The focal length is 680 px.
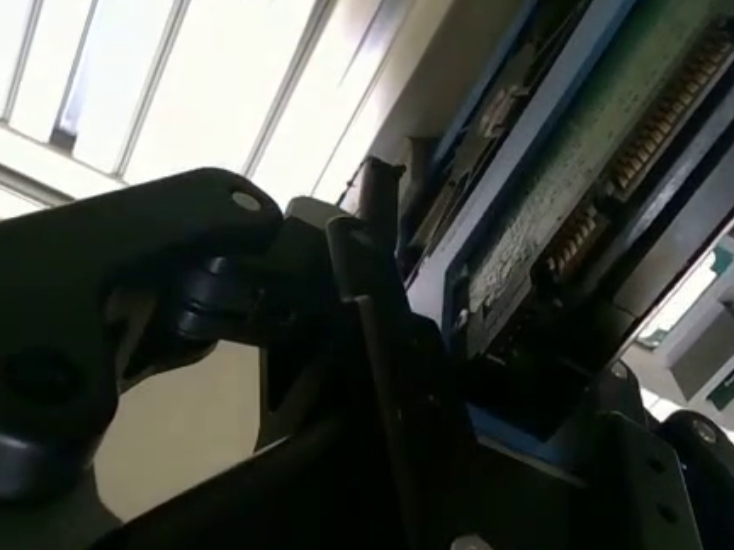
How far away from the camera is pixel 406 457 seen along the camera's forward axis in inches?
2.94

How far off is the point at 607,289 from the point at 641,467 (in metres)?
0.026

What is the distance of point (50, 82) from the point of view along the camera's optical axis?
0.236m

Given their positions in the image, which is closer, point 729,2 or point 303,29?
point 729,2

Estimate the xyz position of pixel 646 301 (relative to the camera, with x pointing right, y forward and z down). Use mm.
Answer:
(42, 97, 4)

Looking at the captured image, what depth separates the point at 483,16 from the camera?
0.208 meters

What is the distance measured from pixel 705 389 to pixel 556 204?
0.177 metres

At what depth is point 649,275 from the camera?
96 mm

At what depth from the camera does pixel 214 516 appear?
0.069 metres

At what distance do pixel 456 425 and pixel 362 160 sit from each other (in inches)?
6.41

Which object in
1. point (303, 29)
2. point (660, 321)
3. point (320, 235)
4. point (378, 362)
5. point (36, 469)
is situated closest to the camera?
point (36, 469)

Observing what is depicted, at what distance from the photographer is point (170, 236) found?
0.093 m

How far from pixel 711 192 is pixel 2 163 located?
247 millimetres

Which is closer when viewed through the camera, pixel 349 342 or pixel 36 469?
pixel 36 469

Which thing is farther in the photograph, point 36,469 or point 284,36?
point 284,36

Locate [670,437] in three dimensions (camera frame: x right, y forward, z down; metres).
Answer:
(0.051, 0.109, 0.027)

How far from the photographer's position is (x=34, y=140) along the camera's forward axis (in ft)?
0.815

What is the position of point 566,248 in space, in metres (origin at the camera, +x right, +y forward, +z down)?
(0.031, 0.102, -0.004)

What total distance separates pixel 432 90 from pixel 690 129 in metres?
0.140

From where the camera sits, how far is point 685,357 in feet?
0.840

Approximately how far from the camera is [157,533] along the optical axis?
65 millimetres

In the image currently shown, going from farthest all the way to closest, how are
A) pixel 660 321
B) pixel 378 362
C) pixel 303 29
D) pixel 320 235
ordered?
pixel 660 321 > pixel 303 29 > pixel 320 235 > pixel 378 362

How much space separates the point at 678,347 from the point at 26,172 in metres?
0.255
